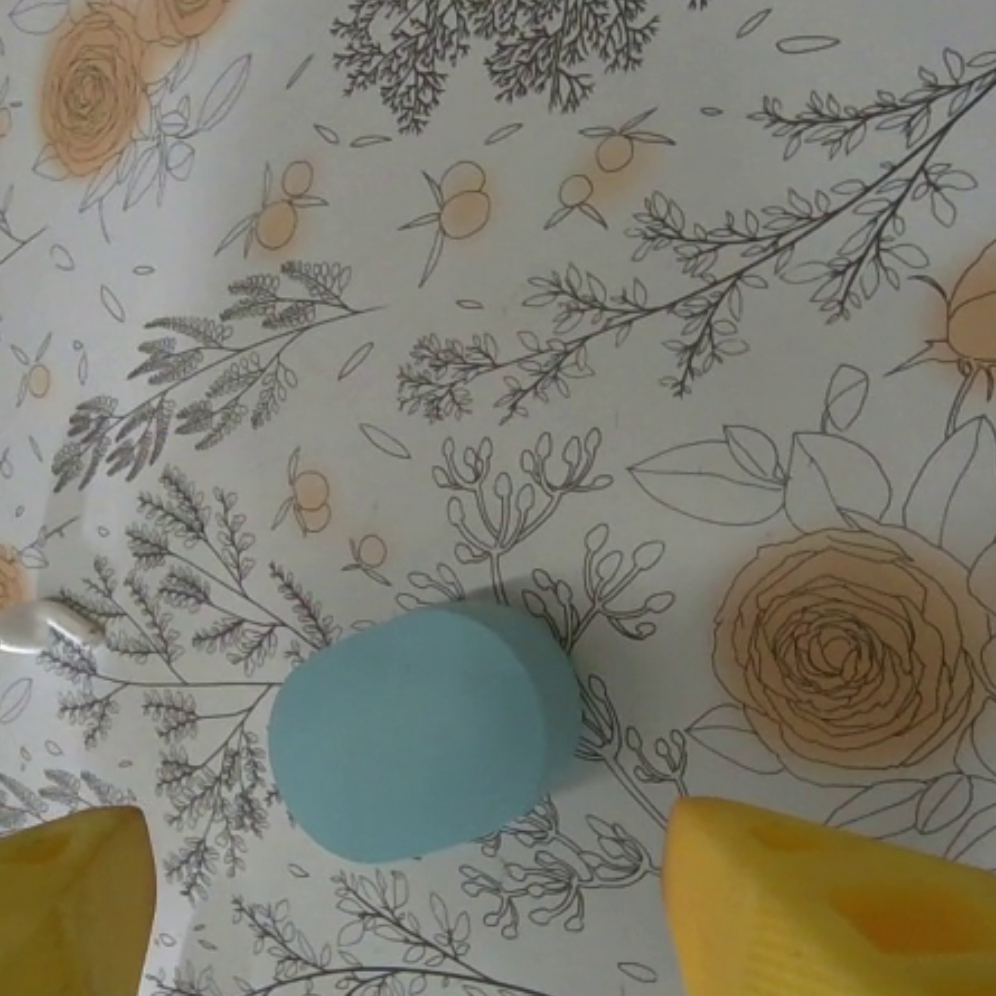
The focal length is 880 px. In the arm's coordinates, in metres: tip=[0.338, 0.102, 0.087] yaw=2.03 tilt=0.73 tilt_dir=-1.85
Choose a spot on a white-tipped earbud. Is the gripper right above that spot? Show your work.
White-tipped earbud: pixel (25, 627)
Where the gripper would land: (632, 721)
Offset right in the picture ≈ -0.157 m
Offset up in the picture ≈ 0.011 m
Picture right, in the arm's axes = (cos(yaw), sin(yaw)) = (cos(2.03), sin(2.03)) = (-0.443, 0.896)
Picture up, in the arm's axes = (-sin(yaw), cos(yaw)) = (-0.896, -0.443)
Move = offset right × picture right + offset up × picture up = -0.157 × (-0.443, 0.896) + 0.011 × (-0.896, -0.443) = (0.060, -0.146) m
Goal = tip + move = (0.338, 0.102) + (0.060, -0.146) = (0.398, -0.044) m
Distance to move = √(0.060² + (-0.146)²) = 0.158 m
Lined up (within 0.02 m)? 0.158 ≥ 0.02, so no
